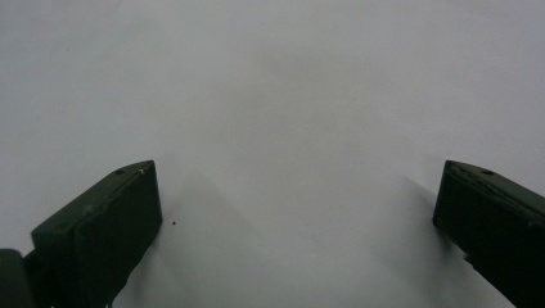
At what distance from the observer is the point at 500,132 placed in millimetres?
110

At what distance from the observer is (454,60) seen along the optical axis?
12.7 centimetres

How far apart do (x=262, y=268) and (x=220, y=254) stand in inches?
0.57

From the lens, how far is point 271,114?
0.375 feet

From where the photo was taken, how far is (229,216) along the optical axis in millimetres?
96

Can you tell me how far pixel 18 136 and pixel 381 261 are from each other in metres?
0.144

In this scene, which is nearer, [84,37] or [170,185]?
[170,185]

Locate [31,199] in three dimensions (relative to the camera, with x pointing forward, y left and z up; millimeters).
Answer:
(99, 86, -16)

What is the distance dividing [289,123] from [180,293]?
71mm

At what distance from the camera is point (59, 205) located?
8.7 cm

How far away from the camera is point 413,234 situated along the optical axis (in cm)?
9.3

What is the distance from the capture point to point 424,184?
0.101 m

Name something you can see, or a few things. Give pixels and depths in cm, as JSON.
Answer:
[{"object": "bare sheet", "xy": [289, 96], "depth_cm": 11.8}]

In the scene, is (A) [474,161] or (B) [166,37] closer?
(A) [474,161]

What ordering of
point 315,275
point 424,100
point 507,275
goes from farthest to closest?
1. point 424,100
2. point 315,275
3. point 507,275

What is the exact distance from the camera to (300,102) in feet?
0.384

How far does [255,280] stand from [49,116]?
0.107 m

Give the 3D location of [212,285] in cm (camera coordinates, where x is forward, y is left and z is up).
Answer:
(8.7, 1.8, -4.1)
